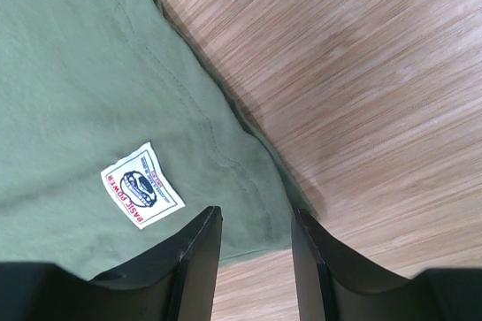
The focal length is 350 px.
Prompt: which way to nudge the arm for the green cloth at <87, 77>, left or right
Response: left

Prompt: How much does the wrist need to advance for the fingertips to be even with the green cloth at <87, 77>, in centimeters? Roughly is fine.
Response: ~7 centimeters

